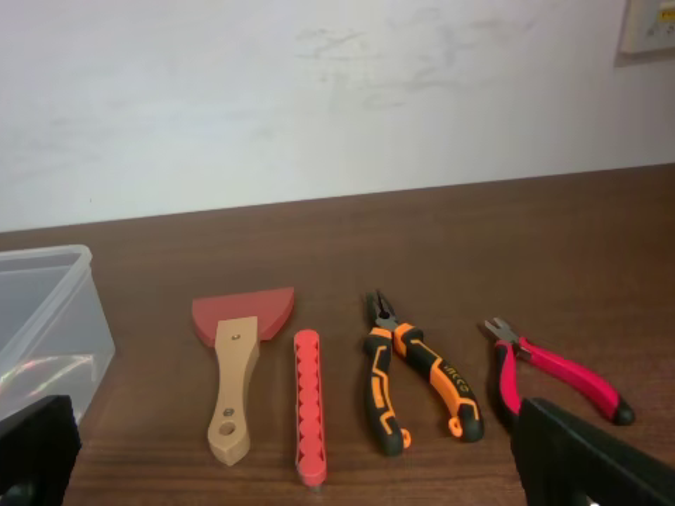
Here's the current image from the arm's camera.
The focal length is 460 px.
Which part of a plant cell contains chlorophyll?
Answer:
The chloroplast
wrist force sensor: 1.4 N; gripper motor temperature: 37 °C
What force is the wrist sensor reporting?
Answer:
The wrist sensor is reporting a force of 1.4 N.
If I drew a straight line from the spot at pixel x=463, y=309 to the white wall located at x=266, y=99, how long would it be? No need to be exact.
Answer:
I'd say 35 cm.
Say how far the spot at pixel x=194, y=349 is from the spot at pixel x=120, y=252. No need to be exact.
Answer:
roughly 24 cm
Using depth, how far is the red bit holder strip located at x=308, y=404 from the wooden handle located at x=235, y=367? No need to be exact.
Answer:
About 7 cm apart.
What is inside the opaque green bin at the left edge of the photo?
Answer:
The bin is clear, not green.
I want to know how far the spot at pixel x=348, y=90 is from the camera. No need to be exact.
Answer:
Close to 56 cm.
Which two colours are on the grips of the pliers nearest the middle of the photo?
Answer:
Black and orange
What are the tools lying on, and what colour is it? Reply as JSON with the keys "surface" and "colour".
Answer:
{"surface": "table", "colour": "brown"}
